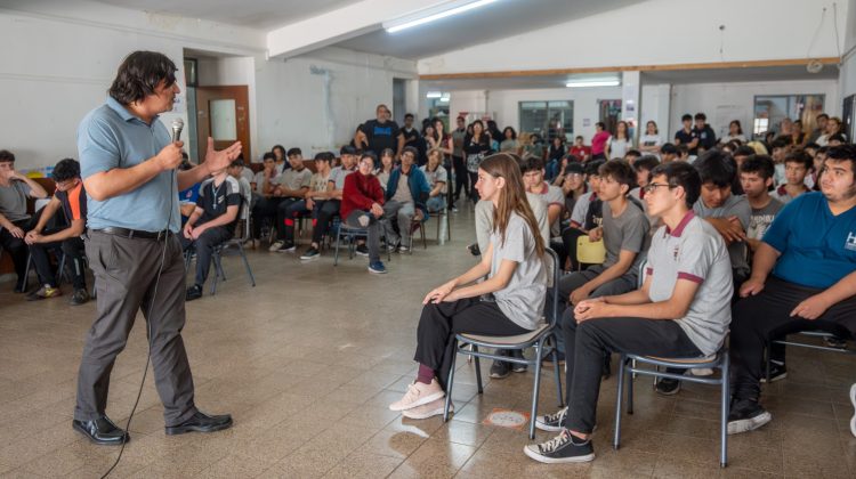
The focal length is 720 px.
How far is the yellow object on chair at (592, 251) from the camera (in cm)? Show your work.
Endpoints: (575, 251), (606, 251)
Real size ≈ 18.2 cm
Size in pixels = 606 - 575 = 31 px
Depth = focal length · real size / size in pixels = 720 · 18.2 / 31 = 422.7 cm
